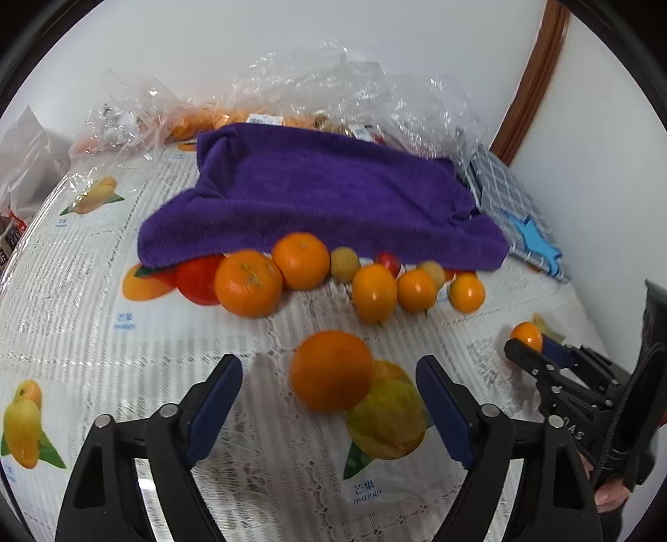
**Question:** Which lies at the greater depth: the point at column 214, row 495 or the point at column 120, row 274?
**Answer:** point at column 120, row 274

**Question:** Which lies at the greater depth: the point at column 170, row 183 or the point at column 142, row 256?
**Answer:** point at column 170, row 183

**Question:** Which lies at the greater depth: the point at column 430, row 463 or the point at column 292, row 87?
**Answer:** point at column 292, row 87

